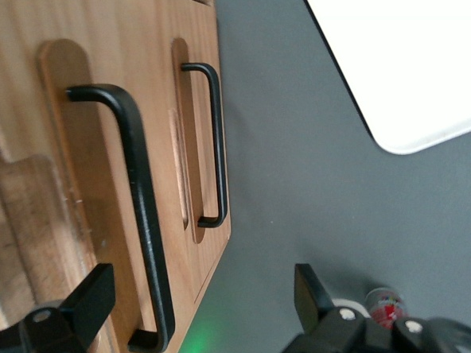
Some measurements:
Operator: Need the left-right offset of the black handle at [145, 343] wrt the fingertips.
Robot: Left: 3.8 centimeters.
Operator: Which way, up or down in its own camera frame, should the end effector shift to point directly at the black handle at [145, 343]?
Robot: Down.
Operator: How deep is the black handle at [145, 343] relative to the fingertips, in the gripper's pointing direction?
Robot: Roughly 3.0 centimeters.
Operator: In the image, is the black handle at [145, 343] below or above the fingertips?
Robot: Below.
